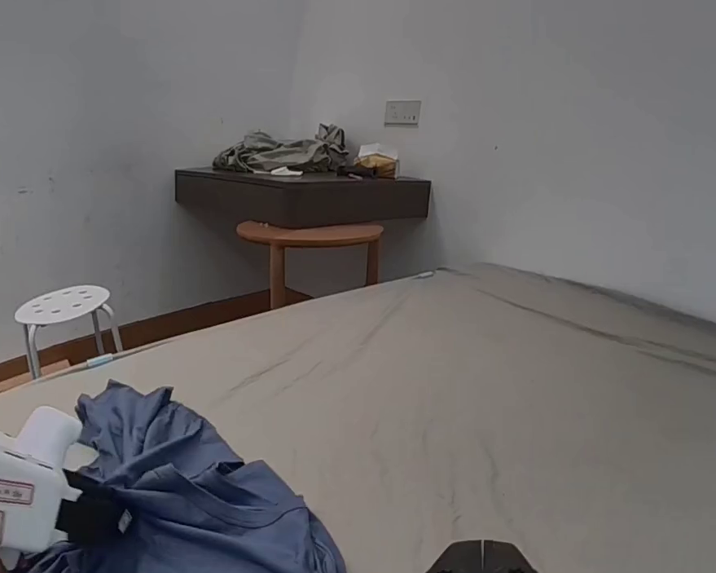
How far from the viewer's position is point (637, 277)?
1.142 meters

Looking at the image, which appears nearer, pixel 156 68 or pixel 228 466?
pixel 228 466

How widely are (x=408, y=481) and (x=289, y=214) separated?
38.06 inches

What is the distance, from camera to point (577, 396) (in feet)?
2.195

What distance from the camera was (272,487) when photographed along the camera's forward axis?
45.8cm

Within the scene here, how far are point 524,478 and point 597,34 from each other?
4.172 ft

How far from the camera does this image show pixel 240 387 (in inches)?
27.46

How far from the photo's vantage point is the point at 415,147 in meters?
1.696

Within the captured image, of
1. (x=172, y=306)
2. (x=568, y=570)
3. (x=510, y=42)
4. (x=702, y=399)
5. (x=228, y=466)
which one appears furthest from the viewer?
(x=172, y=306)

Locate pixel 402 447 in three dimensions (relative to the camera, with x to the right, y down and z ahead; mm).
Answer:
(51, 201, 554)

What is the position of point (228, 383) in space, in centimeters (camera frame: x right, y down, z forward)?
(-20.8, 14.4, 70.9)

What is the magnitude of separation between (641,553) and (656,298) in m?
0.967

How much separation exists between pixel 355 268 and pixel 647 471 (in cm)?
153.3

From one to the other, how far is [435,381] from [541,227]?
85.1cm

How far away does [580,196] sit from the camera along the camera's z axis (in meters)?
1.247

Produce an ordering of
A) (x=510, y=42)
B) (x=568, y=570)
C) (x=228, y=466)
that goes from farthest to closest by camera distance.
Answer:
(x=510, y=42) → (x=228, y=466) → (x=568, y=570)

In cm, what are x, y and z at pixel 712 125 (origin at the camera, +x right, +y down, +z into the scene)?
(88.4, -47.0, 92.2)

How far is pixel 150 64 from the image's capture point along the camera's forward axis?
1751 mm

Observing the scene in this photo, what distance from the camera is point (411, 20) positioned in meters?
1.624

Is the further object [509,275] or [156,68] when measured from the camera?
[156,68]

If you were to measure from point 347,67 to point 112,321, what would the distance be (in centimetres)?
137.3

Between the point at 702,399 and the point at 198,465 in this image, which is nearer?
the point at 198,465

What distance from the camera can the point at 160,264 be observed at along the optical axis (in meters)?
2.021
